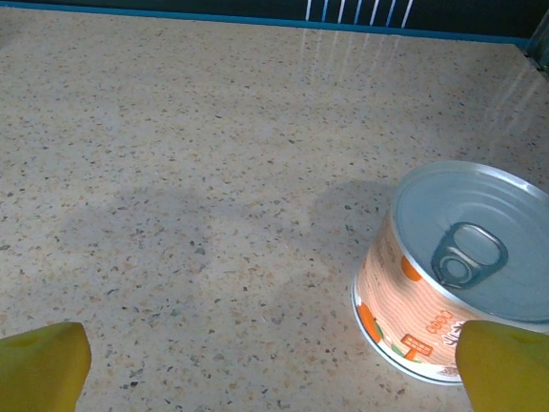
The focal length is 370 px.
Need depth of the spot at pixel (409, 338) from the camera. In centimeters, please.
Close to 14.7 cm.
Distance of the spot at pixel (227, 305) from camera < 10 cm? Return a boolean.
false
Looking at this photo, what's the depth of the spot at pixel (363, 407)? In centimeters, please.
Estimated at 15.4 cm.
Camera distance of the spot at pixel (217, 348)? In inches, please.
I'd say 6.5 in.
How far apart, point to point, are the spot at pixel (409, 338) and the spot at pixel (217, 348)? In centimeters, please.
Straight line: 8.1 cm.
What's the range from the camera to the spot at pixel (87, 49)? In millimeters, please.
324 mm or so.
